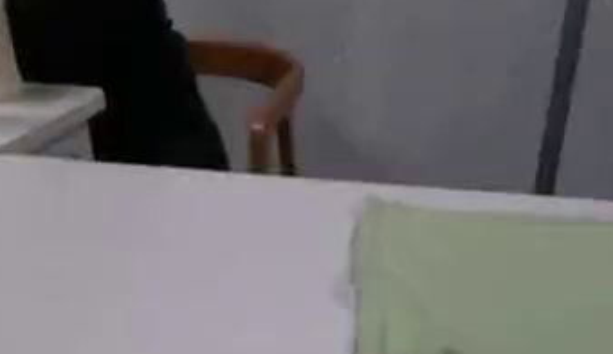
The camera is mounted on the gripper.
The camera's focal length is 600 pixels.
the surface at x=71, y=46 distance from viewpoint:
92 centimetres.
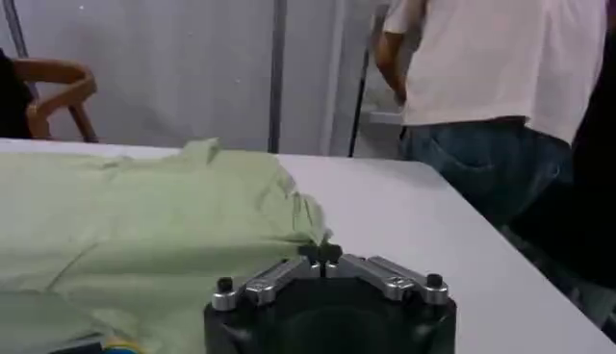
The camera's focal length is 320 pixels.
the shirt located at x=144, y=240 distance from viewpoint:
32 centimetres.
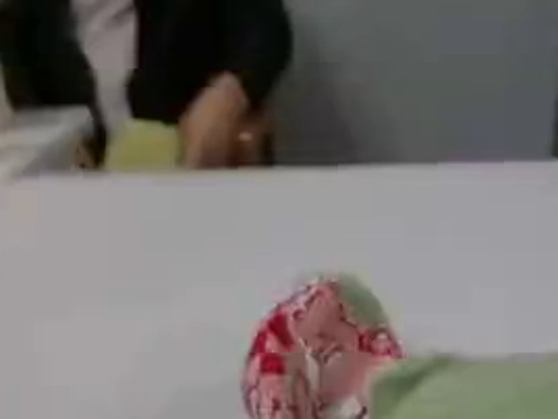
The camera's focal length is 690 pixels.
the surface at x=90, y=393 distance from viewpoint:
31 centimetres.
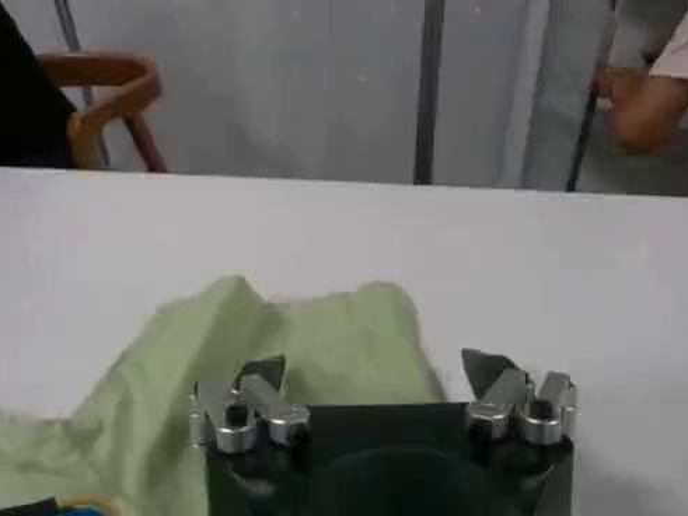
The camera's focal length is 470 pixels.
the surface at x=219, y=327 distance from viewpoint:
25 centimetres.
